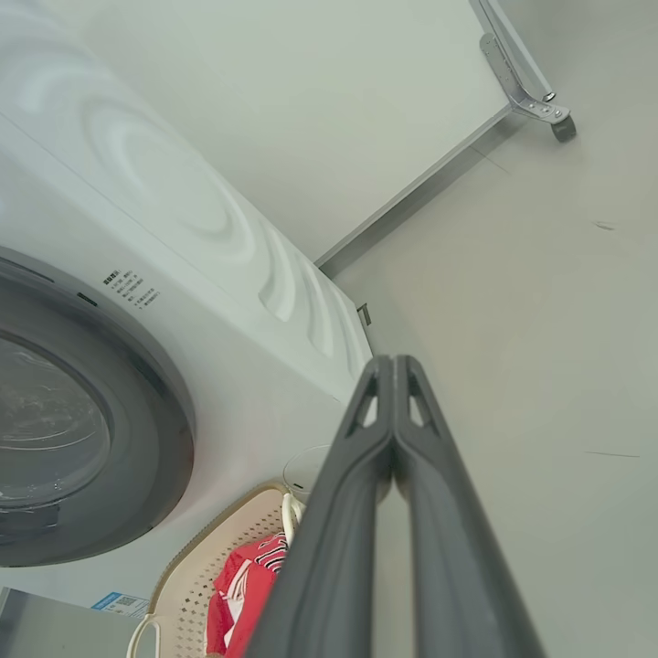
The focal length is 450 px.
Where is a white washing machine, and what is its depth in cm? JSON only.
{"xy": [81, 353], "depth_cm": 46.1}
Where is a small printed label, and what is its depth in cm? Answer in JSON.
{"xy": [122, 604], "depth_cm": 76.2}
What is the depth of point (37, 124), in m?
0.413
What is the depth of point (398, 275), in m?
1.022
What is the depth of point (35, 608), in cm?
116.6
